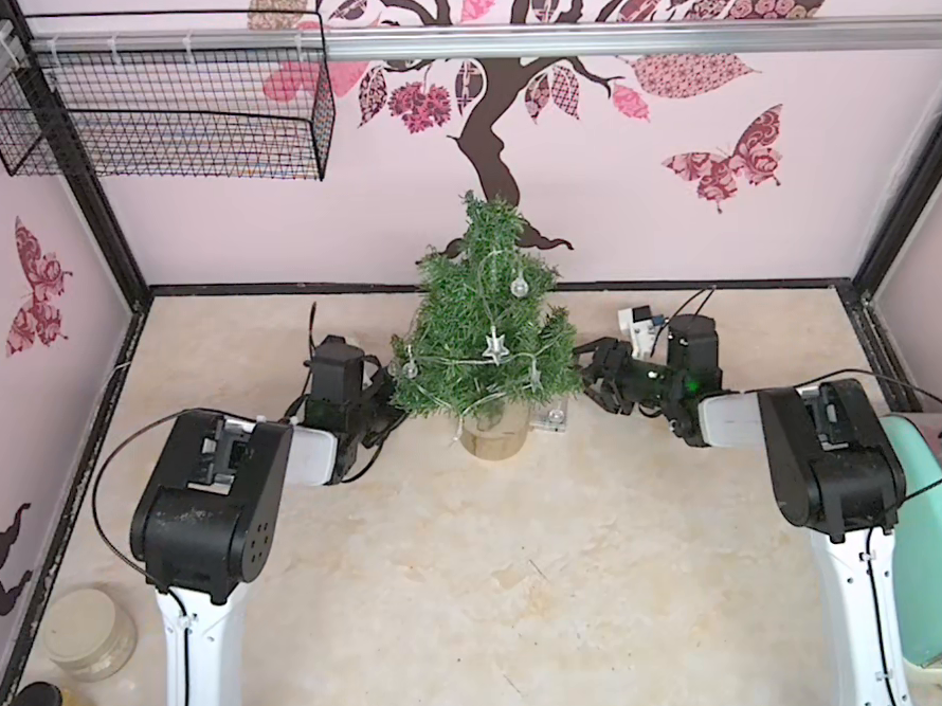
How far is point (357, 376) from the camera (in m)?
0.886
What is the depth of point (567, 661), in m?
0.866
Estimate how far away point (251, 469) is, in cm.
59.5
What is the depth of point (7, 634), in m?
0.932
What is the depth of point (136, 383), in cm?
111.9
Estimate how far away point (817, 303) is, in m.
1.223
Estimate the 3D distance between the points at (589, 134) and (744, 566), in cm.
61.6
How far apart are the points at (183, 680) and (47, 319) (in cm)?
62.7
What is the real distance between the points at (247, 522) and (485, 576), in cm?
42.3
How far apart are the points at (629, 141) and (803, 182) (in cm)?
29.8
